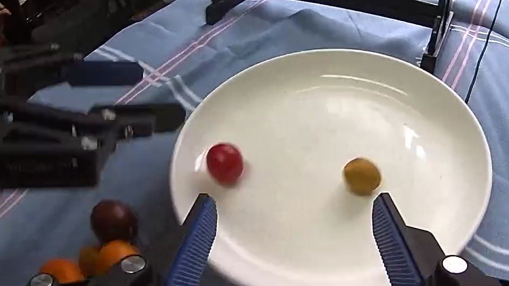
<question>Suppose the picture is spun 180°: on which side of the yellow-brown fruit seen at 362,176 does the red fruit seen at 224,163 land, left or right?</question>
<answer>right</answer>
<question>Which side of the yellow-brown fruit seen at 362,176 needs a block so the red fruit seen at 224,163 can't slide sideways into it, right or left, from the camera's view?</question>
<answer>left</answer>
